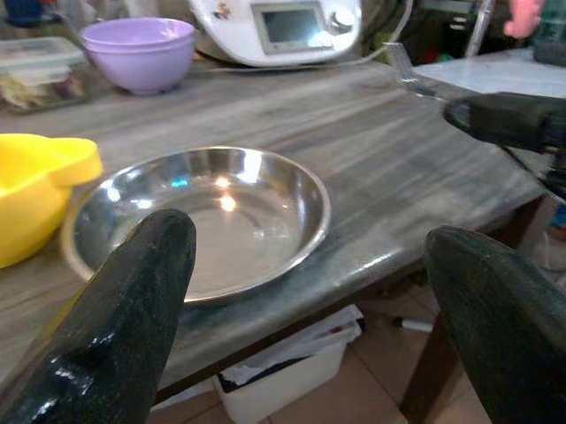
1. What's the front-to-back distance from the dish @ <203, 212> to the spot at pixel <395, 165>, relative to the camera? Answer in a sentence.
Along the depth axis, the spot at pixel <395, 165> lies beyond the dish @ <203, 212> by 7.0 cm.
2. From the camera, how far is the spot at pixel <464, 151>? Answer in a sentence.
Looking through the camera, the spot at pixel <464, 151> is about 36.2 cm away.
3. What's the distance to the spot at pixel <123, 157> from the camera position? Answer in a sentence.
The depth at the spot at pixel <123, 157> is 34.8 cm.
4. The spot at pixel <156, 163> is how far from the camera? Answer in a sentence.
The estimated depth of the spot at pixel <156, 163> from the camera is 27.6 cm.
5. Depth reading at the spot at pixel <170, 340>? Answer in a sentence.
The spot at pixel <170, 340> appears at a camera distance of 8.3 cm.
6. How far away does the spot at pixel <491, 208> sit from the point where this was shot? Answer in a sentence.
From the viewpoint of this photo, the spot at pixel <491, 208> is 28.8 cm away.
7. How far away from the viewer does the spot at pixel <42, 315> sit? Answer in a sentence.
The spot at pixel <42, 315> is at a depth of 19.9 cm.
